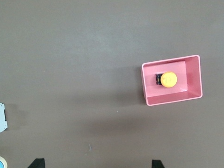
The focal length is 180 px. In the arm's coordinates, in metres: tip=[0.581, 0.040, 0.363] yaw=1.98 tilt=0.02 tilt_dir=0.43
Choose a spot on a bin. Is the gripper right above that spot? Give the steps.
Bin: pixel (194, 79)
Where the gripper would land: (106, 101)
Offset right in the image ≈ 0.235 m
Offset up in the image ≈ 0.065 m
Image right, in the arm's axes = (cos(yaw), sin(yaw)) = (cos(1.98), sin(1.98)) = (-0.398, 0.917)
Image up, in the arm's axes = (-sin(yaw), cos(yaw)) = (-0.917, -0.398)
Move = offset right * image right + offset up * image up = 0.235 * (-0.398, 0.917) + 0.065 * (-0.917, -0.398) = (-0.153, 0.190) m
Goal = tip + move = (0.581, 0.040) + (-0.153, 0.190) = (0.428, 0.230) m
Distance to move = sqrt((-0.153)^2 + 0.190^2) = 0.244 m
Lined up (within 0.02 m)? 0.244 >= 0.02, so no
